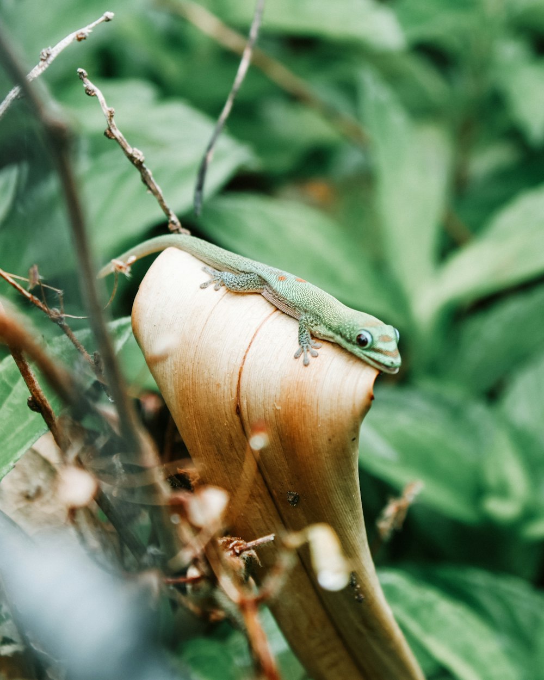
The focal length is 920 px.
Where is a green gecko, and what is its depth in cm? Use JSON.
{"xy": [286, 299], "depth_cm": 28.0}
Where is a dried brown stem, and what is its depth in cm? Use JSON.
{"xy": [130, 153], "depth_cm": 26.5}
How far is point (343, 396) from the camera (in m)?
0.231
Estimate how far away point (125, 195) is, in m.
0.404
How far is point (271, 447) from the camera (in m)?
0.240
